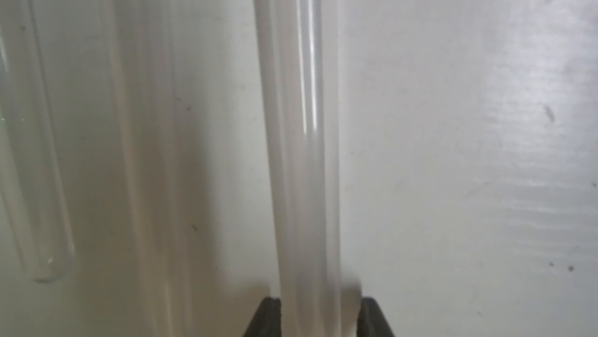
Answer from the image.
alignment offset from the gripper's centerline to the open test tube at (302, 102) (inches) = left: 0.2, then up: 2.3
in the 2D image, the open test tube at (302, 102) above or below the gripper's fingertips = above
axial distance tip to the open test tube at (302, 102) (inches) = 0.7
